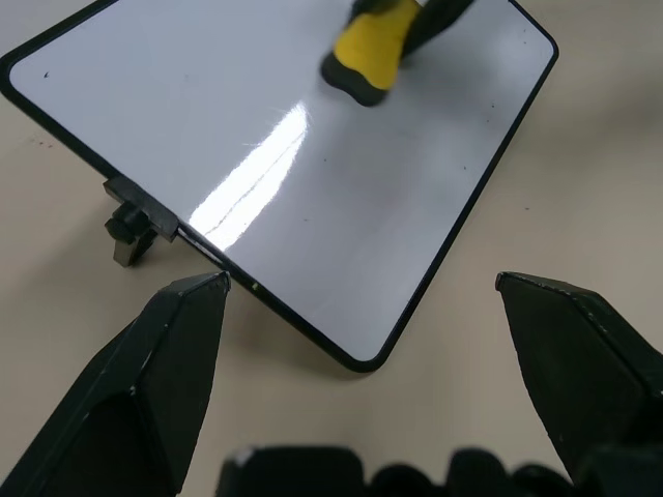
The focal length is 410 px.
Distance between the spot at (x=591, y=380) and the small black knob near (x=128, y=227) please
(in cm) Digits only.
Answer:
13.5
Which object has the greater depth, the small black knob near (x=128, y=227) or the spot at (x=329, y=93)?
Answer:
spot at (x=329, y=93)
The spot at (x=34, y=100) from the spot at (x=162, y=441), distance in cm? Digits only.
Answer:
13.7
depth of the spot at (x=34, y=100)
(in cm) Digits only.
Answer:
14.0
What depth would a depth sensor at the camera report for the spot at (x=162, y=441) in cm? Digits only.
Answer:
6.4
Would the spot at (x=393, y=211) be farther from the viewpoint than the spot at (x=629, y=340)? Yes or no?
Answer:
yes
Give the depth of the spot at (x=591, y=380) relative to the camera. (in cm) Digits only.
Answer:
6.9
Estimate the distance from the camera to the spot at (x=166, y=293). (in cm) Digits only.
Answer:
7.9
